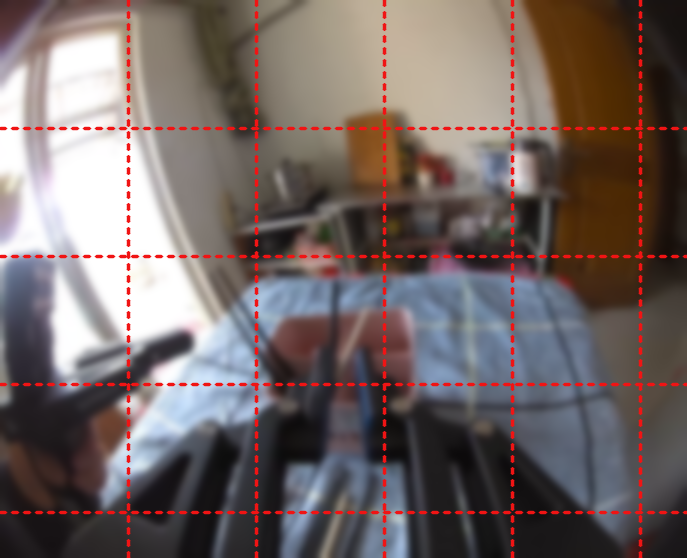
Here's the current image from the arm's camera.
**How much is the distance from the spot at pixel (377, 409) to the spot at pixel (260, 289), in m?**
0.653

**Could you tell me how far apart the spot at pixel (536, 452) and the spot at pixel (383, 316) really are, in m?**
0.249

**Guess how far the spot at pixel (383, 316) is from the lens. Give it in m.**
0.275

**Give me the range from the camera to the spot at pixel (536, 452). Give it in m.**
0.192

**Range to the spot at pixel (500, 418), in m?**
0.250

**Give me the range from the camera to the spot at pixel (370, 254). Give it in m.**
1.666

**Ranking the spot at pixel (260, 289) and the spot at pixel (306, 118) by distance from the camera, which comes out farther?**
spot at pixel (306, 118)

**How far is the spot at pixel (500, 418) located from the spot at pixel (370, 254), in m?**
1.464

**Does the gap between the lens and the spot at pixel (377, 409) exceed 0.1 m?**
no

